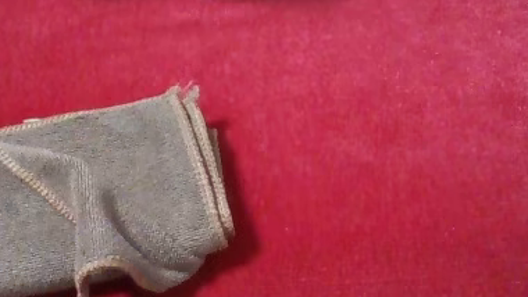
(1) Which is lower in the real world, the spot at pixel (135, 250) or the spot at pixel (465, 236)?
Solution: It's the spot at pixel (465, 236).
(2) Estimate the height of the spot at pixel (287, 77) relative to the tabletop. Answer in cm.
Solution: It's 0.0 cm up.
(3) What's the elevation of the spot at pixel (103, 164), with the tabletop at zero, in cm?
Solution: It's 2.0 cm up.
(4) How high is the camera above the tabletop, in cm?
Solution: It's 37.6 cm up.
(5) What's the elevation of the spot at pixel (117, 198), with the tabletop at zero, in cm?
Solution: Its height is 3.2 cm.
